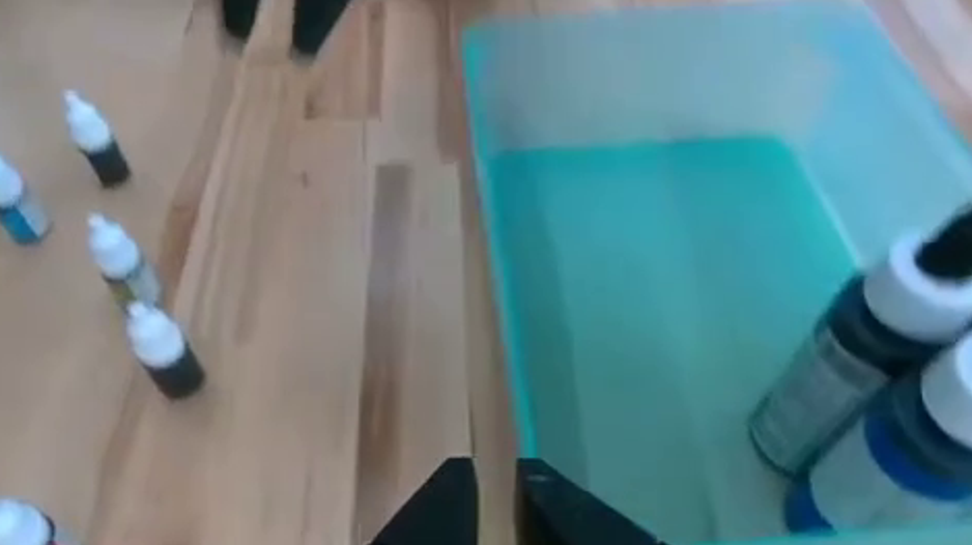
How far do I shift left or right to line up with the translucent green tray at (653, 284), in cm?
right: 8.7
What distance separates the translucent green tray at (653, 284) from the camera, in cm? Number only.
30.4
